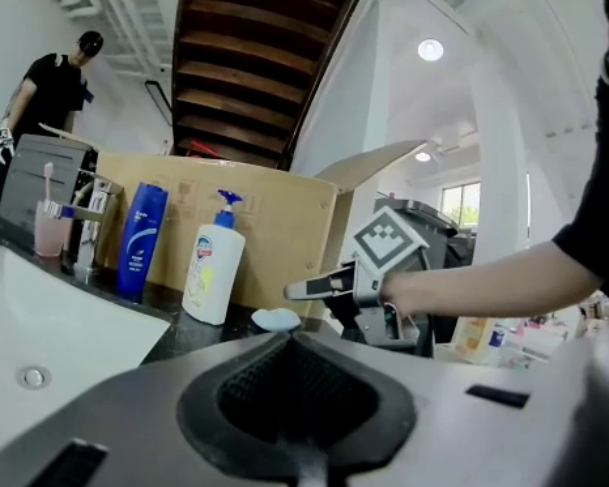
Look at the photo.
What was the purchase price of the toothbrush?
Cannot tell from the photo.
What's the straight distance from the blue bottle @ (143, 242) over to the spot @ (292, 227)?
26.5 cm
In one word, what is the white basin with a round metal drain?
Sink
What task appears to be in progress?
Toiletries beside a sink appear to be being handled or arranged with hand-held grippers.
ok so the spot @ (292, 227) and the spot at pixel (225, 195), which one is further away from the camera in this shot
the spot @ (292, 227)
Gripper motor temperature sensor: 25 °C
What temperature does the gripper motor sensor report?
25 °C
Depth ordering question: the spot at pixel (469, 303) in front of the spot at pixel (126, 351) relative to the camera?
nope
How far is the blue bottle @ (143, 242) from me, looking through this camera?
26.5 cm
